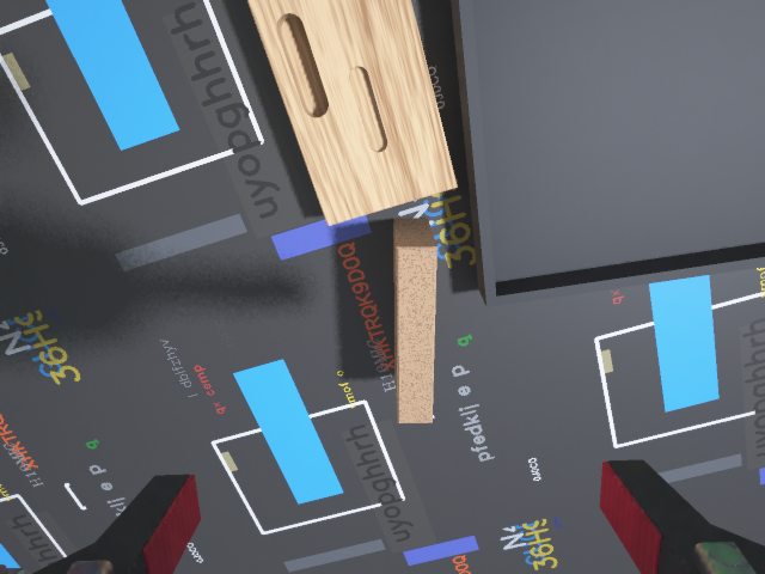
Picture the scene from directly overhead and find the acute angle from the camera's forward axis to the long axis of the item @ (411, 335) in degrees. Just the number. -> 0
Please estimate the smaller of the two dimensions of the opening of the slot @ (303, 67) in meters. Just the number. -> 0.01
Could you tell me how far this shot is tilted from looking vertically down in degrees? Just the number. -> 22
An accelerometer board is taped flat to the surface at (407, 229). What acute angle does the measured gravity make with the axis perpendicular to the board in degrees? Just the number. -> 90
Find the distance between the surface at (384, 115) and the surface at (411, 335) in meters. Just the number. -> 0.09
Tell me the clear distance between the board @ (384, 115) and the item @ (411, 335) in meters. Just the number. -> 0.01
